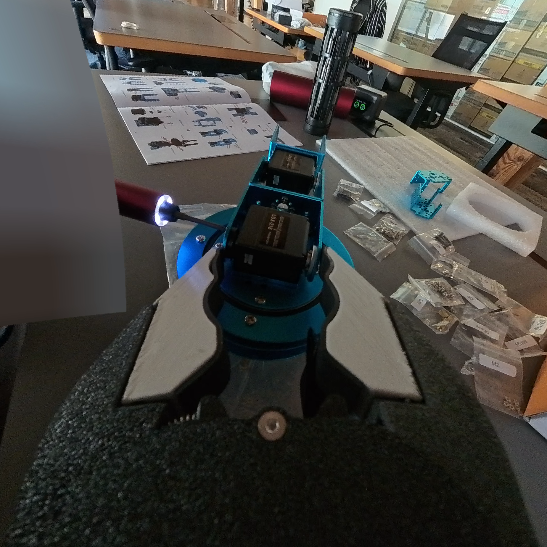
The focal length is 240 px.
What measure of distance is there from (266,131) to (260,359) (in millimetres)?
477

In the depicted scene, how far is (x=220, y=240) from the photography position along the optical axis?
0.170 meters

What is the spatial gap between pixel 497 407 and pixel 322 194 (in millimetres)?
226

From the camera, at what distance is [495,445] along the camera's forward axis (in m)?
0.052

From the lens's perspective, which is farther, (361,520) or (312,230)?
(312,230)

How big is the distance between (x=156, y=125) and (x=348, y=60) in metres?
0.364

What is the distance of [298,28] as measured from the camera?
6.903 feet

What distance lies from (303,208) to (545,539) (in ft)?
0.857

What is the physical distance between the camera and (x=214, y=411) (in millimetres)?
57

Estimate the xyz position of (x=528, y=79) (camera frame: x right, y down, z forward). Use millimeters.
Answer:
(3020, -2305, 2802)

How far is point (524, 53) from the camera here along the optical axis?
2.791 meters

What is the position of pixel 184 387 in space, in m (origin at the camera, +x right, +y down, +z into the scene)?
(-0.024, 0.030, 0.063)

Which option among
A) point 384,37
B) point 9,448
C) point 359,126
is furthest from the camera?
point 384,37

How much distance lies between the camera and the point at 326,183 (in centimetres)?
39.0

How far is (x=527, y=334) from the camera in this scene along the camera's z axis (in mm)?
244

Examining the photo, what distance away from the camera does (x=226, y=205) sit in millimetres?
307

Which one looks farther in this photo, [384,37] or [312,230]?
[384,37]

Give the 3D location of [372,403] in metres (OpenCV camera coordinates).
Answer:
(0.025, 0.034, 0.062)

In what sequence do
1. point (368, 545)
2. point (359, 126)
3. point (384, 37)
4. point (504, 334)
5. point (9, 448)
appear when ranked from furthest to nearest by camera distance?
1. point (384, 37)
2. point (359, 126)
3. point (504, 334)
4. point (9, 448)
5. point (368, 545)

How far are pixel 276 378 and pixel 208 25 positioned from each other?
66.48 inches

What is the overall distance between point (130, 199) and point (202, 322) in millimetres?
95

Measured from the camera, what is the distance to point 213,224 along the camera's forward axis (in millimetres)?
159

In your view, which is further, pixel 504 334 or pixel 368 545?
pixel 504 334
